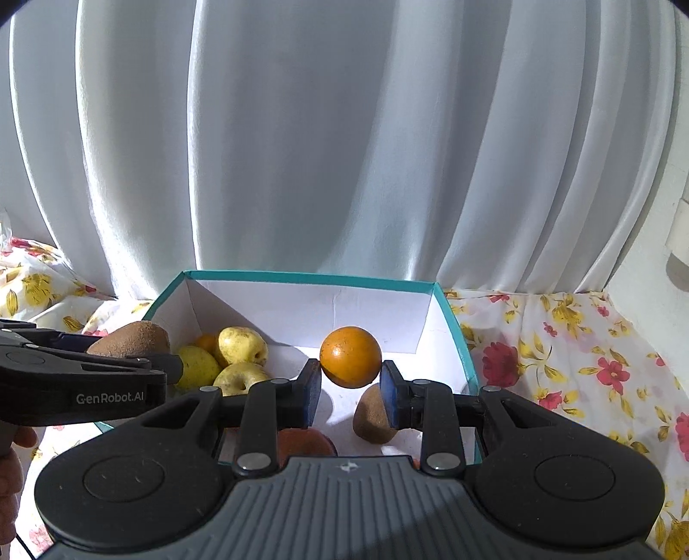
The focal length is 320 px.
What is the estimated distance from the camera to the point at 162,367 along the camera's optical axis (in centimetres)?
15.8

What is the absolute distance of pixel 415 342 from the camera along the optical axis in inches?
14.90

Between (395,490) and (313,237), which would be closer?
(395,490)

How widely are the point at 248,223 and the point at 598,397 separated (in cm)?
51.8

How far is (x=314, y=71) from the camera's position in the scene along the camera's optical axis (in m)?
0.28

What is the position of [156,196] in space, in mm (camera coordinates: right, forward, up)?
(-241, 341, 119)

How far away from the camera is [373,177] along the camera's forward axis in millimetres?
372

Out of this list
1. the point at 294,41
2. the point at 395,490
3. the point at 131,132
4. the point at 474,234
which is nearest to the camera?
the point at 395,490

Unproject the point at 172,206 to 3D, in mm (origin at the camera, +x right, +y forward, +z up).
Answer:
(-224, 356, 107)

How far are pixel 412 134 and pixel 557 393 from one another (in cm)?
36.3

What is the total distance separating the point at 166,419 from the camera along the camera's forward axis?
2.79 inches

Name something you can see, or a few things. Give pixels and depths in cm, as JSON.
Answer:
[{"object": "box", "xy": [301, 278], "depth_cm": 33.4}]

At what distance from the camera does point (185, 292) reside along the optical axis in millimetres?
339

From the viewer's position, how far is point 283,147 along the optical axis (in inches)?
13.10

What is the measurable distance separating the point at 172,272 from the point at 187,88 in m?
0.26

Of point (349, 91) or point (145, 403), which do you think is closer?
point (145, 403)

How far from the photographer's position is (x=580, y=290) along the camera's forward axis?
1.686 ft

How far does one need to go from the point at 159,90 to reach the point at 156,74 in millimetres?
21
